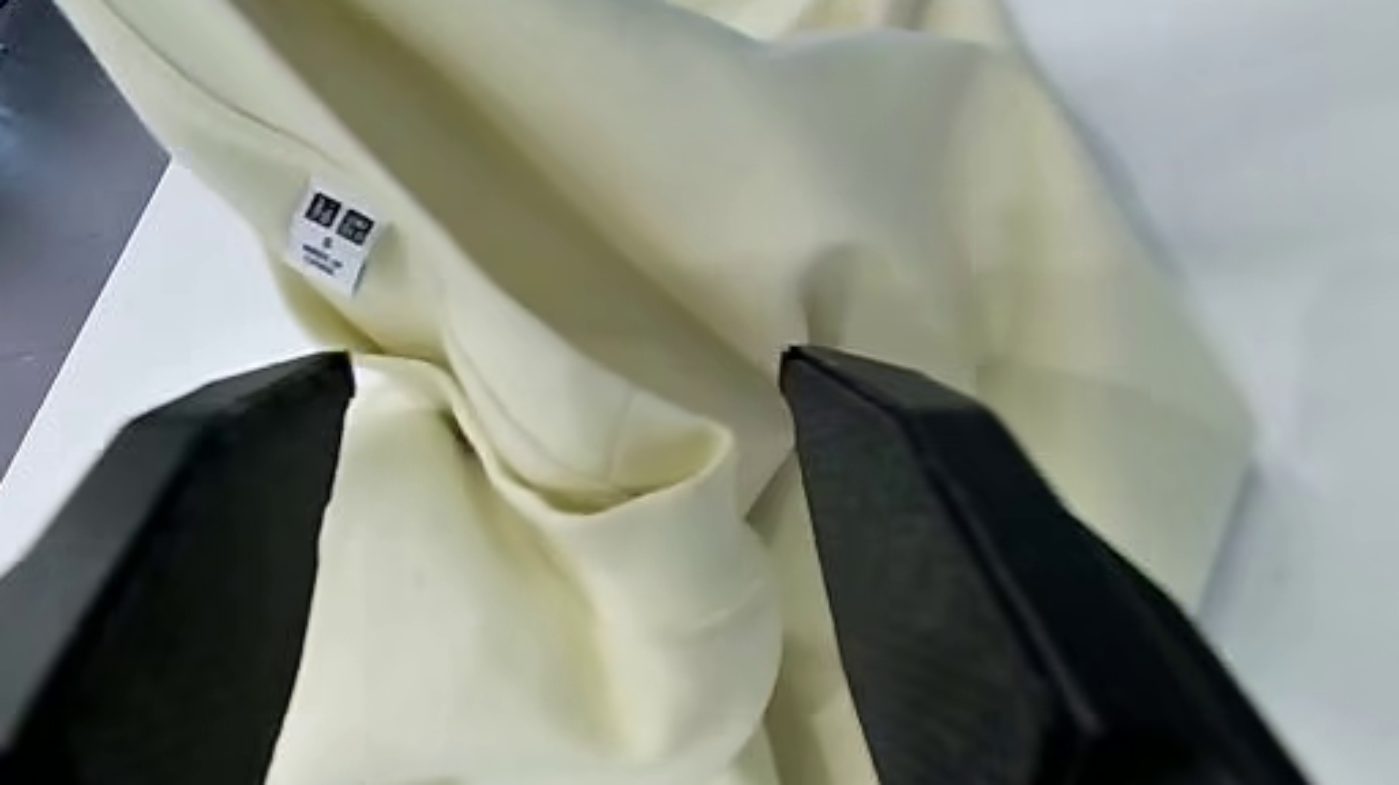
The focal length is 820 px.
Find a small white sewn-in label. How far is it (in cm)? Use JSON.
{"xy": [334, 233], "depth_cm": 12.2}
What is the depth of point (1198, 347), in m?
0.153
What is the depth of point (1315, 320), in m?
0.146
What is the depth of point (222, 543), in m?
0.069
